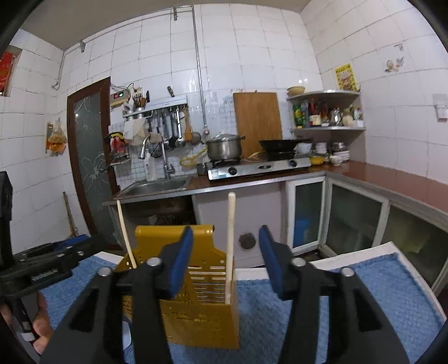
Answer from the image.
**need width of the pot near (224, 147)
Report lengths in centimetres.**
approx. 22.9 cm

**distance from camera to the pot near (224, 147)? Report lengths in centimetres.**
approx. 112.7 cm

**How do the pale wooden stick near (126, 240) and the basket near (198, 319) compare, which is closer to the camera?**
the basket

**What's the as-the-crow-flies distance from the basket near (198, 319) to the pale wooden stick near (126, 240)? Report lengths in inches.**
approx. 5.4 in

